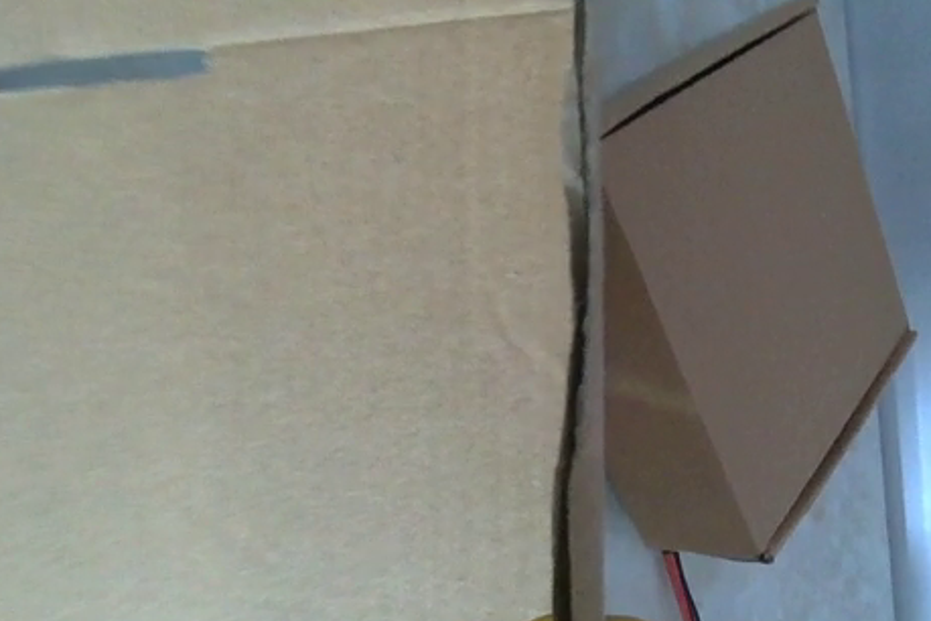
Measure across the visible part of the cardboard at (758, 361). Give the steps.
True size ≈ 18.3 cm
Edges: (752, 22), (762, 560)
Size in pixels = √((762 - 752)² + (560 - 22)²) = 538 px
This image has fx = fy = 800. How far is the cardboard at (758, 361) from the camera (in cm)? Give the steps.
Depth = focal length × true size / size in pixels = 800 × 18.3 / 538 = 27.2 cm
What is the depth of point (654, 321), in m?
0.234
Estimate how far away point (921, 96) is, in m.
0.455
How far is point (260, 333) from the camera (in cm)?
19.1
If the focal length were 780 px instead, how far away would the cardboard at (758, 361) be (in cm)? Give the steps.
Depth = focal length × true size / size in pixels = 780 × 18.3 / 538 = 26.5 cm
